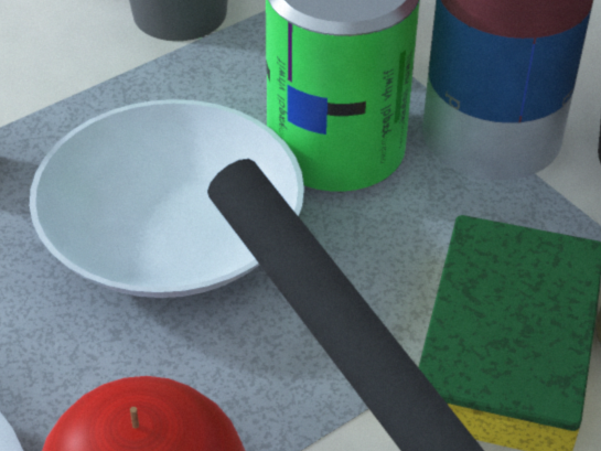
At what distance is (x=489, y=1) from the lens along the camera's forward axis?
0.595 meters

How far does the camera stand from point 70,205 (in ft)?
2.088

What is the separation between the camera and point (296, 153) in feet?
2.125

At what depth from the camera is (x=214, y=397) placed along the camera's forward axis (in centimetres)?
57.2

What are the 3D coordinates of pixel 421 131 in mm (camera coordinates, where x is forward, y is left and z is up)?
(697, -66, 51)

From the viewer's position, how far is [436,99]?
66.2 cm

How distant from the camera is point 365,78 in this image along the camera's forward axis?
606 millimetres

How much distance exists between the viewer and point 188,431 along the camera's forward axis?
47.0 cm

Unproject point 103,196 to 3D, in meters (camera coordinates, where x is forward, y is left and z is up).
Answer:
(0.651, 0.102, 0.015)

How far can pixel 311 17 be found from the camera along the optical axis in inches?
23.11

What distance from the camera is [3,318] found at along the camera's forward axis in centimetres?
60.2
